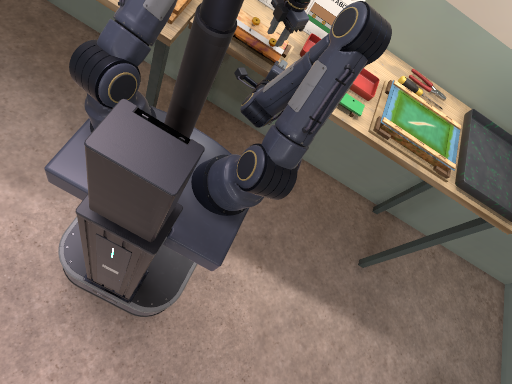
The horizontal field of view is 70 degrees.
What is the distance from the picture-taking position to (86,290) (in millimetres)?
1404

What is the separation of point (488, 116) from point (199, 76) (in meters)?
1.416

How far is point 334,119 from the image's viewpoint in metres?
1.183

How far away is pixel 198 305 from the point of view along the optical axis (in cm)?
162.2

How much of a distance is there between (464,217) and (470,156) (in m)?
0.808

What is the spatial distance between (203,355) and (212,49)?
4.630 feet

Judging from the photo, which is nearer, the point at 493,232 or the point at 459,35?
the point at 459,35

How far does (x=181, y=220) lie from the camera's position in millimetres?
888

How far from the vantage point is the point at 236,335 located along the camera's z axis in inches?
64.33

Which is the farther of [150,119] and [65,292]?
[65,292]

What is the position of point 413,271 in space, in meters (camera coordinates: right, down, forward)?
(0.925, 0.467, 2.142)

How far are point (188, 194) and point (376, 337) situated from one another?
1459mm

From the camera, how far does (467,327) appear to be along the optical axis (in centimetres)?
213.4

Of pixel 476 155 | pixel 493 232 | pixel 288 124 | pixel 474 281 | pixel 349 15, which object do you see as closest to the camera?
pixel 349 15

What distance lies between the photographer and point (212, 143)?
100.3cm

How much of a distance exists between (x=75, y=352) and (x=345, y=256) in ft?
4.447

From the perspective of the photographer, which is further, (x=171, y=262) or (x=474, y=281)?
(x=474, y=281)

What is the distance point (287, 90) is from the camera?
81.2 centimetres

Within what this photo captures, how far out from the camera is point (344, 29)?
0.668 m

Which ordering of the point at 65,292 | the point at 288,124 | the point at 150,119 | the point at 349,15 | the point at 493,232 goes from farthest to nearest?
1. the point at 493,232
2. the point at 65,292
3. the point at 288,124
4. the point at 349,15
5. the point at 150,119

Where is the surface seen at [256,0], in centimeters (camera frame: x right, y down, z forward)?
(0.2, -64.9, 123.7)

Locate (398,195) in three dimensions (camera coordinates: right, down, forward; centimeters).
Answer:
(78.8, 1.9, 201.8)

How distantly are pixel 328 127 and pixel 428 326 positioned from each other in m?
1.243
